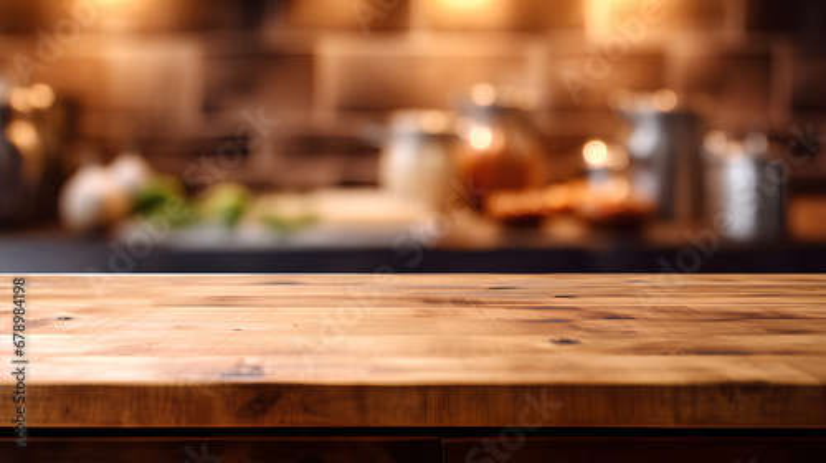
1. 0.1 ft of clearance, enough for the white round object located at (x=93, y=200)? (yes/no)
No
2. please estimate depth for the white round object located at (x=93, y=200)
4.0 ft
